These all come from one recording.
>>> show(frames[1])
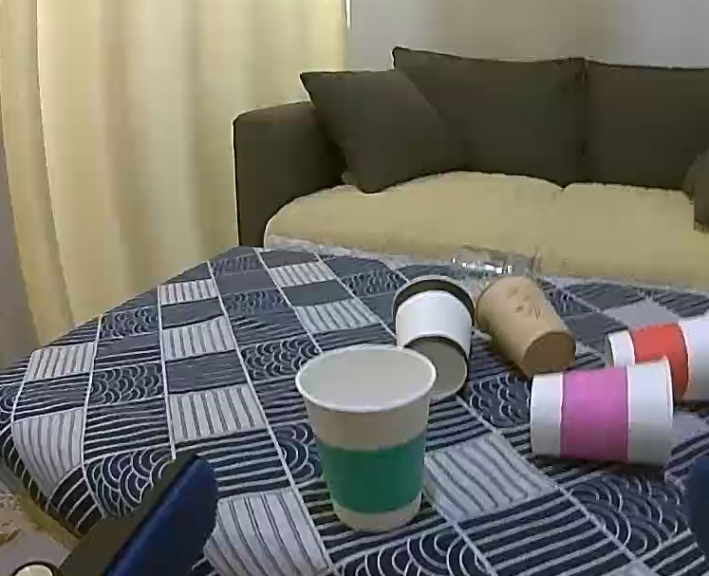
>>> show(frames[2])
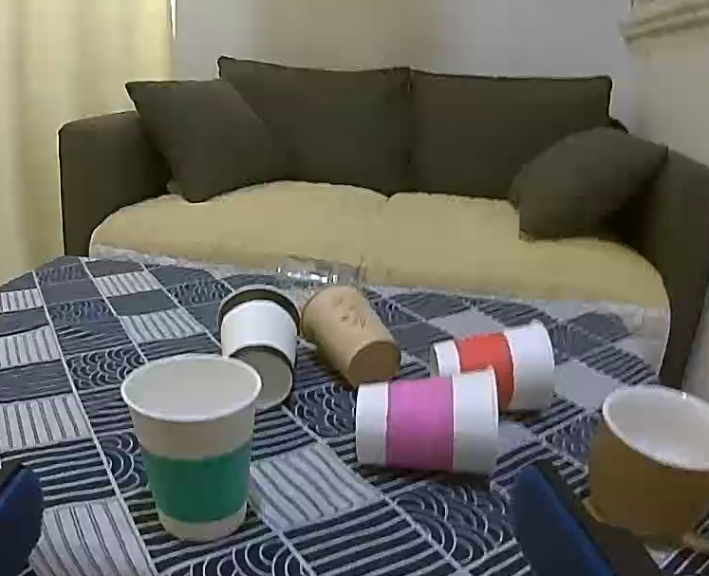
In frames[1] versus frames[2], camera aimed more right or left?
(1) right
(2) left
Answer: 2
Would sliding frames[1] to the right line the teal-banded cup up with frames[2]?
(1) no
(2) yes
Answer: 1
